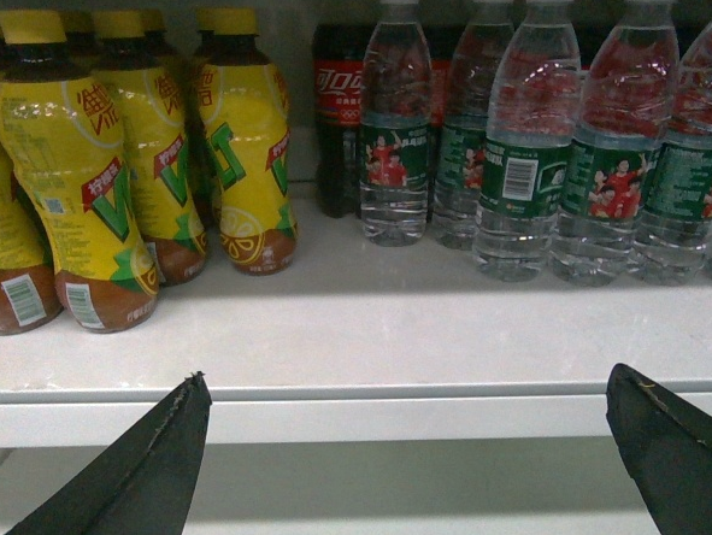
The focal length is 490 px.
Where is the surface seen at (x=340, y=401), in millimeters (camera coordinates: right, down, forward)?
(-10, 83, 295)

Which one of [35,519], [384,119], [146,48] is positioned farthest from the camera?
[384,119]

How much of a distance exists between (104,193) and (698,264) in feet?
1.476

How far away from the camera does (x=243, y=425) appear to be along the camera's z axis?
0.297m

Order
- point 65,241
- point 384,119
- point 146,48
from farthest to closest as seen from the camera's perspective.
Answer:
point 384,119 → point 146,48 → point 65,241

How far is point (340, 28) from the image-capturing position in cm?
43.9

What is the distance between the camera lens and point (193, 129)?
391 millimetres

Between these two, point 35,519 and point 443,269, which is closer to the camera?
point 35,519

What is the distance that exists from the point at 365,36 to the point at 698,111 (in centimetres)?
26.3

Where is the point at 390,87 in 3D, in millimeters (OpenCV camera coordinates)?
(29, -147, 404)

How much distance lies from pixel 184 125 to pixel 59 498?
344 mm

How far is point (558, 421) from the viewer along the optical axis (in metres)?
0.302

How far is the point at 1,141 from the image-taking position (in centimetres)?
28.4

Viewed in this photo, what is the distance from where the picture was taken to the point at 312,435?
0.985 ft

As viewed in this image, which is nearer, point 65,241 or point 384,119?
point 65,241

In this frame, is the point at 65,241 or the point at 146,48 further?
the point at 146,48

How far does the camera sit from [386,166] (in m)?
0.430

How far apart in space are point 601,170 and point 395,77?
0.574 feet

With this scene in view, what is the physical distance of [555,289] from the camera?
40.0 centimetres

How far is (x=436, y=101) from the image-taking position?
0.428 metres

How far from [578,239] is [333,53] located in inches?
10.50

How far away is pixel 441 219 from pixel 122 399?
0.310 metres

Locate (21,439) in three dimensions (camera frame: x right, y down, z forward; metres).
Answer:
(-0.206, 0.106, 0.295)
